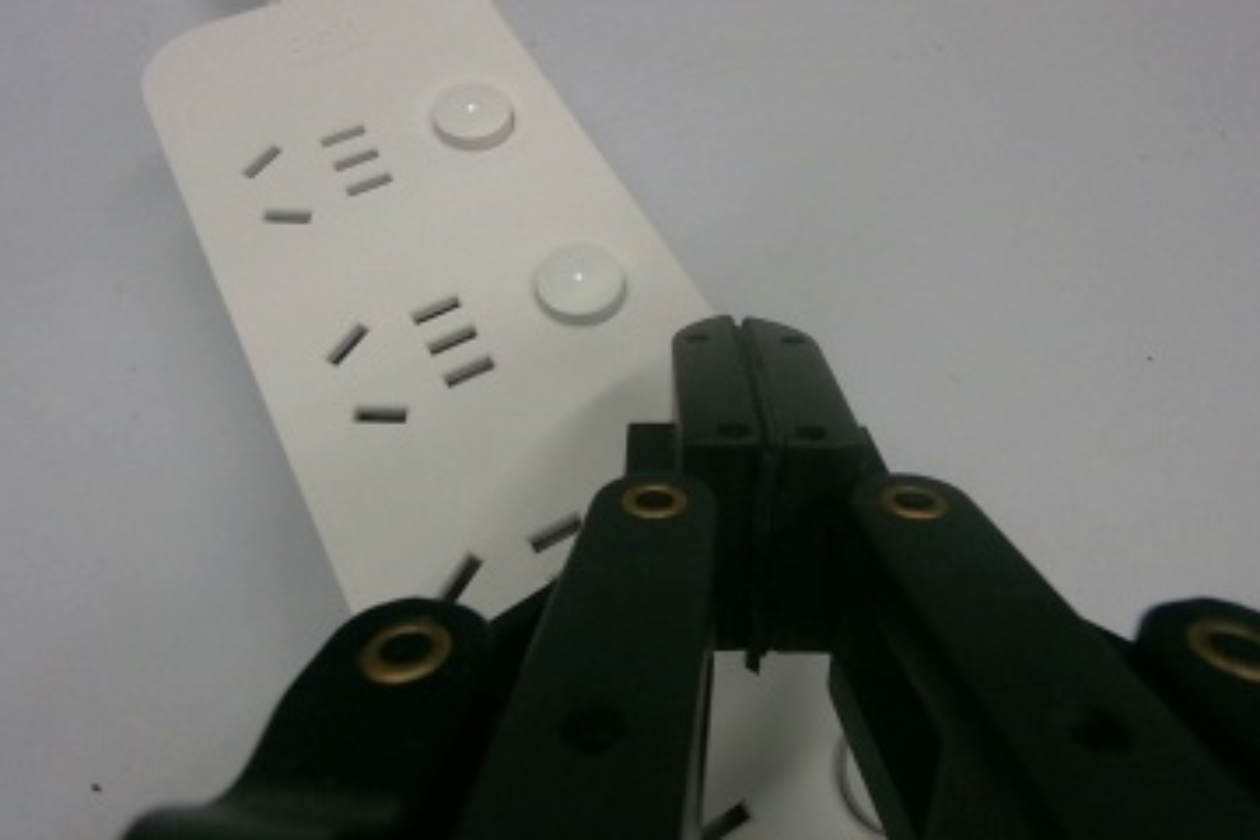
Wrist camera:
[request] Not the length, the width: how wide is the round button located at (575, 278)? Tell me briefly.
[reply] I'd estimate 15 mm.
